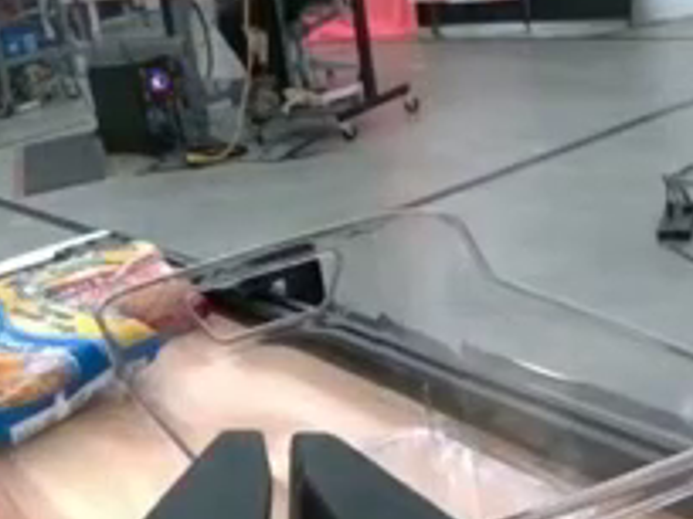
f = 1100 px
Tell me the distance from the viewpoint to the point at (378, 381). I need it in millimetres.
585mm.

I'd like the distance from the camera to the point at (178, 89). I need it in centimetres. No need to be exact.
522cm.

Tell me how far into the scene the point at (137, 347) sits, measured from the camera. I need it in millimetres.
651mm.

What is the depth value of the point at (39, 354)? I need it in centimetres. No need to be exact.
62cm.

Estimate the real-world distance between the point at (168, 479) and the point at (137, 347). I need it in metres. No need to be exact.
0.16m.

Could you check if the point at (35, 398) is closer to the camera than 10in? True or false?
False.

